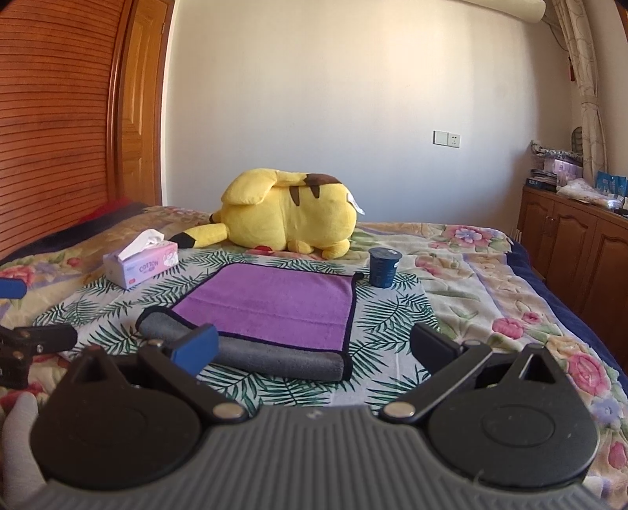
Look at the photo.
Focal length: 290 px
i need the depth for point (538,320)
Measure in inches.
18
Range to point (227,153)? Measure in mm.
1744
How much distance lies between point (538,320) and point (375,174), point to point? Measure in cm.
134
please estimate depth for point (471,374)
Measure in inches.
3
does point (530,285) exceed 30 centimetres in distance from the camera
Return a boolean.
true
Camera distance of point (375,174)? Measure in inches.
65
